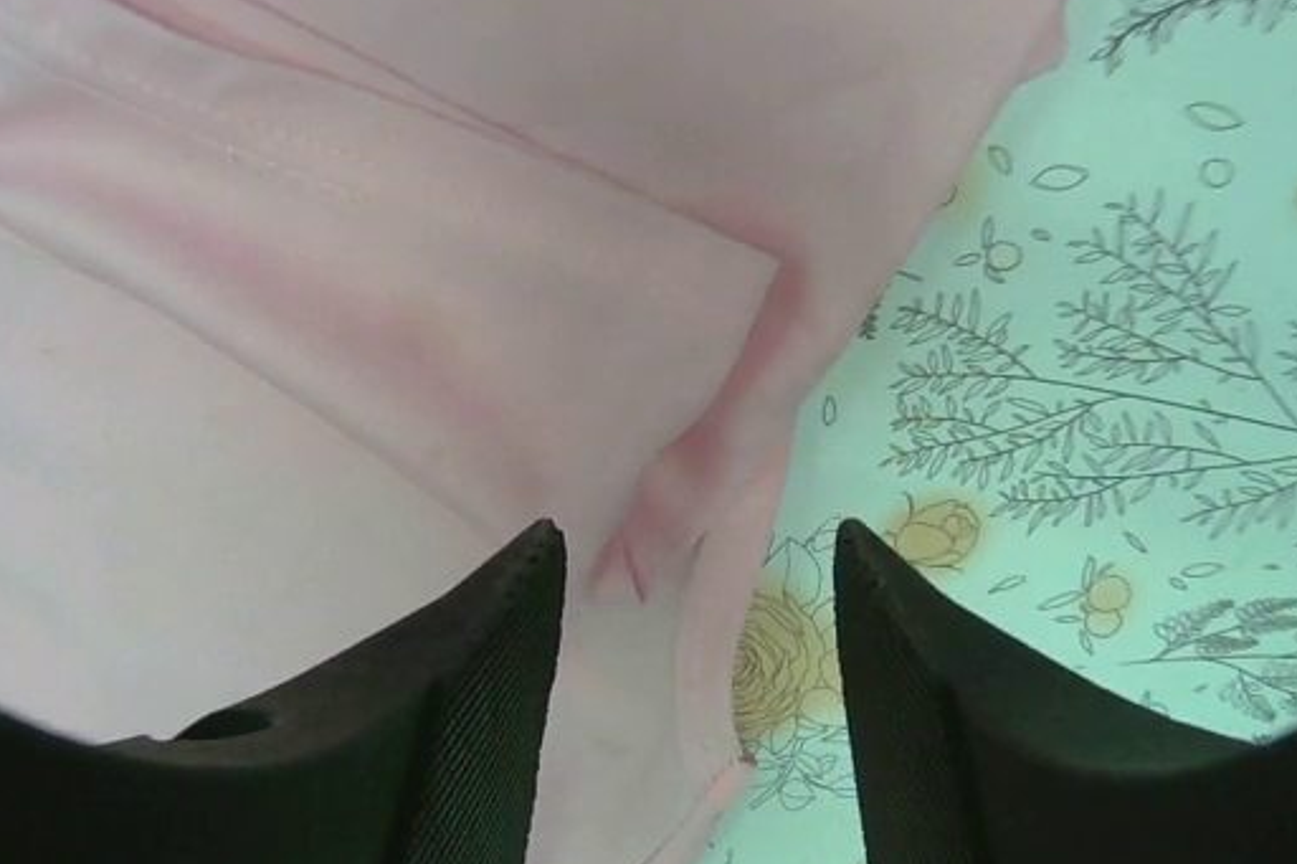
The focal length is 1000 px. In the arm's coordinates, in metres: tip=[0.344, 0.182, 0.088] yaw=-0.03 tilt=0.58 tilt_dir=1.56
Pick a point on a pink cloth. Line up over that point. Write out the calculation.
Pink cloth: at (267, 328)
Spot straight below the gripper: (703, 416)
Gap right in the picture ≈ -0.093 m
Gap up in the picture ≈ 0.017 m
Picture right, in the arm's axes = (cos(yaw), sin(yaw)) = (cos(-0.03), sin(-0.03)) = (1.000, -0.030)
Picture up, in the arm's axes = (-sin(yaw), cos(yaw)) = (0.030, 1.000)
Move = gap right × picture right + gap up × picture up = -0.093 × (1.000, -0.030) + 0.017 × (0.030, 1.000) = (-0.092, 0.020) m
Target = tip + move = (0.344, 0.182) + (-0.092, 0.020) = (0.252, 0.202) m
Length of the move = √((-0.092)² + 0.020²) = 0.094 m
Lined up before the move (within 0.02 m)? 0.094 ≥ 0.02, so no
